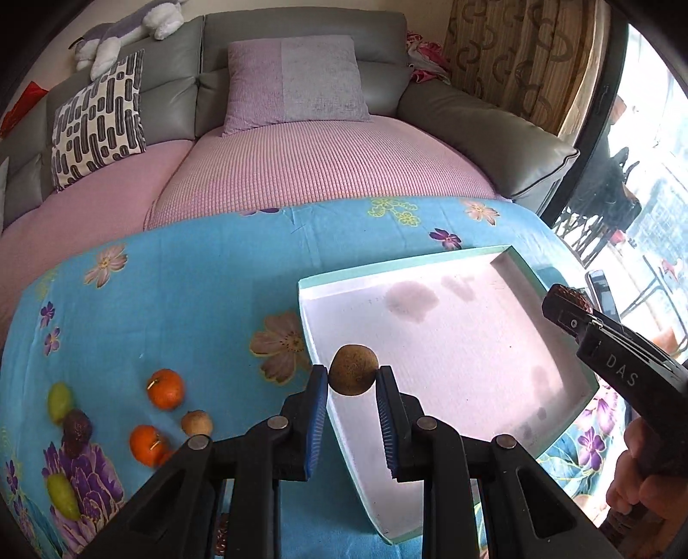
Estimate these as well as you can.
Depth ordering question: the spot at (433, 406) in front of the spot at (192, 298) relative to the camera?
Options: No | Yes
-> Yes
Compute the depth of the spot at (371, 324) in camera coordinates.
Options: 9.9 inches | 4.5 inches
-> 9.9 inches
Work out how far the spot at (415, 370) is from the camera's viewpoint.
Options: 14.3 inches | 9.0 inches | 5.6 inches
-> 9.0 inches
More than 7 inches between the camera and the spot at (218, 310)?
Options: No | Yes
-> Yes
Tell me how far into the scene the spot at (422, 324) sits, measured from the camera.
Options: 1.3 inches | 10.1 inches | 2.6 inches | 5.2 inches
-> 10.1 inches
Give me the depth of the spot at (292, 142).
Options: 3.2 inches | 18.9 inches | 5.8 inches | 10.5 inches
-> 18.9 inches
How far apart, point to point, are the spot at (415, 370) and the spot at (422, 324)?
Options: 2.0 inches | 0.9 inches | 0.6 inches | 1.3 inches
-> 2.0 inches
